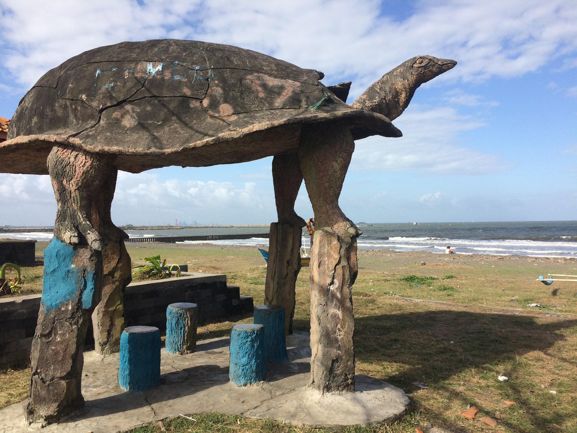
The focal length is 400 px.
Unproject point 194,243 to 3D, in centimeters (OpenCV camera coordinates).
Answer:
(-918, 263, 3897)

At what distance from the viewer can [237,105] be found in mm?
3635

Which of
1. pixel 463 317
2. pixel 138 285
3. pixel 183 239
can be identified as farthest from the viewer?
pixel 183 239

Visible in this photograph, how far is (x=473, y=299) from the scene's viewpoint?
380 inches

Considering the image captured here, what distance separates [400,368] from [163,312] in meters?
3.87

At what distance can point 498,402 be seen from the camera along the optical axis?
4.00 meters

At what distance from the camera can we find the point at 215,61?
12.5 ft

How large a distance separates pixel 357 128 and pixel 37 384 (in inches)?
149

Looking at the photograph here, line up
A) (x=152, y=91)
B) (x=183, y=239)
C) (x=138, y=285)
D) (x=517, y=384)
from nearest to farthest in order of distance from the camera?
(x=152, y=91) → (x=517, y=384) → (x=138, y=285) → (x=183, y=239)

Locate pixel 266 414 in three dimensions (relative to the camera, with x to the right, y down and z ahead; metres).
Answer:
(-0.19, 1.73, 3.47)

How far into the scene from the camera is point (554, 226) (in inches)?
2901

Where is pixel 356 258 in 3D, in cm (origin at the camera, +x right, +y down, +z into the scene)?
(67, 41, 394)

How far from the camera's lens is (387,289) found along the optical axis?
35.8 feet

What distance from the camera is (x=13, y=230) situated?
79.4 m

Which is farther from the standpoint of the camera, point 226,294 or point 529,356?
point 226,294

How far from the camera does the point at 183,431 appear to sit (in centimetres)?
323

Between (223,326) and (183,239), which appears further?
(183,239)

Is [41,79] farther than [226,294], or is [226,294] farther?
[226,294]

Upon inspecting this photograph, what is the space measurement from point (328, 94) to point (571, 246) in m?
32.2

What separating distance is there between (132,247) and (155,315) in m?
24.9

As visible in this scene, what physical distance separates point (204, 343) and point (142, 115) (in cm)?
346

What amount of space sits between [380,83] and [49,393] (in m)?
4.47

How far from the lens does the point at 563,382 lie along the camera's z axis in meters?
4.51
